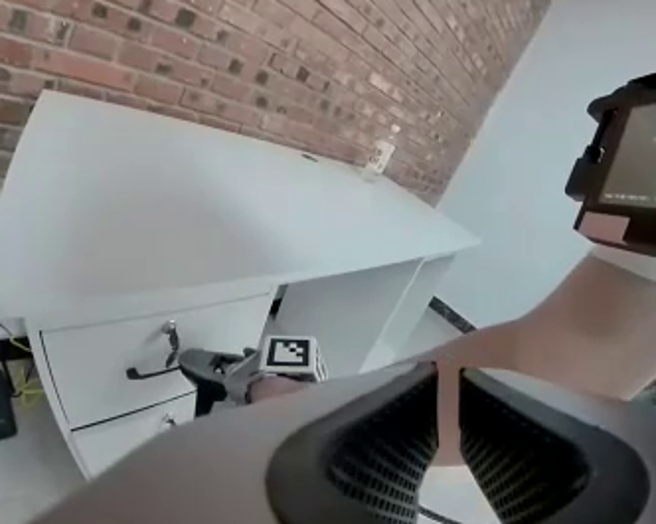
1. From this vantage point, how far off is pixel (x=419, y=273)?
45.9 inches
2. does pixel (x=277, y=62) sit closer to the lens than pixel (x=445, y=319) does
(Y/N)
Y
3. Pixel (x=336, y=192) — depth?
33.2 inches
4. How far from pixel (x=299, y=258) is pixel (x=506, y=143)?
70.4 inches
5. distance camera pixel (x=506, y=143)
62.7 inches
